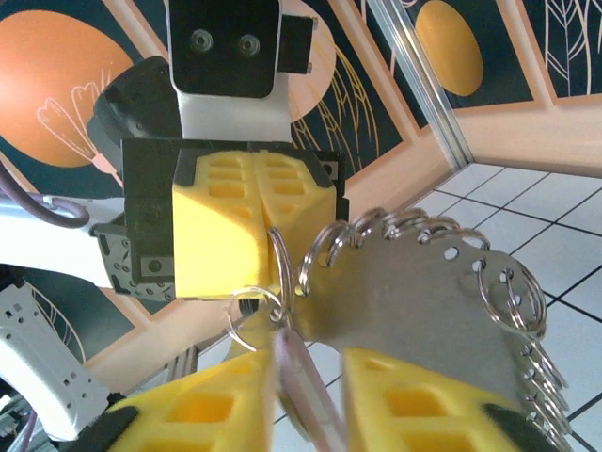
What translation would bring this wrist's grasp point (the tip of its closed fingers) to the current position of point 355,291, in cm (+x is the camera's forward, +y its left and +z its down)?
(2.1, -1.5, -1.6)

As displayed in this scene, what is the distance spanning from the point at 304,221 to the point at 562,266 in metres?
0.440

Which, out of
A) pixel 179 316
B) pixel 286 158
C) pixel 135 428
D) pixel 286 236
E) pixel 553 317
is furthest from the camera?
pixel 179 316

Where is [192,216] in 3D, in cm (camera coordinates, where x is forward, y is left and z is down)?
(10.3, 3.0, -0.4)

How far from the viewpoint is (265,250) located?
9.3cm

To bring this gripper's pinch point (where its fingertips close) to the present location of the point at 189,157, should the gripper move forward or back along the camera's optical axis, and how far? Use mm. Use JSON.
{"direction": "forward", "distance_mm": 38}

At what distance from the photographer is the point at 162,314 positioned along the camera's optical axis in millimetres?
792

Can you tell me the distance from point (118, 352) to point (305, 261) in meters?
0.838

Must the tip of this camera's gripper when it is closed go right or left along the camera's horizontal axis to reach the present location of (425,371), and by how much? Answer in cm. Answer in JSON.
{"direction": "right", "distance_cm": 2.3}

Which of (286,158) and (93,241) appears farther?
(93,241)

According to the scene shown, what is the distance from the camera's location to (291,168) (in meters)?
0.132

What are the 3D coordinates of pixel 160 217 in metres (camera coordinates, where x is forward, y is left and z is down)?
(0.161, 0.061, -0.005)

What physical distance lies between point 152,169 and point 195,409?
0.110 meters

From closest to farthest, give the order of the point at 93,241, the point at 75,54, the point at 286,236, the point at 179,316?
the point at 286,236 < the point at 93,241 < the point at 75,54 < the point at 179,316

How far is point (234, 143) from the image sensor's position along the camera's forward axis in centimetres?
15.9

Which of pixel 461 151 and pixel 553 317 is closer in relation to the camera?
pixel 553 317

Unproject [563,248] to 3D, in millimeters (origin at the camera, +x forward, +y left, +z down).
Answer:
(444, -318, 22)

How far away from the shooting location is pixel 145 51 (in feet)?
2.189

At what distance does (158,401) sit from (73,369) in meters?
0.474

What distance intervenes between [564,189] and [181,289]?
0.597m

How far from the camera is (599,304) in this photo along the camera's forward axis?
0.359 meters

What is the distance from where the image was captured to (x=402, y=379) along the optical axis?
0.072m

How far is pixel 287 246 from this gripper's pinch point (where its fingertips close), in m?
0.031

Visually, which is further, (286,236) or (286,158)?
(286,158)

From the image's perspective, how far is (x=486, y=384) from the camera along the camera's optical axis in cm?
12.9

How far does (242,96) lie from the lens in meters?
0.156

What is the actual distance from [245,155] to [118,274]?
0.601 ft
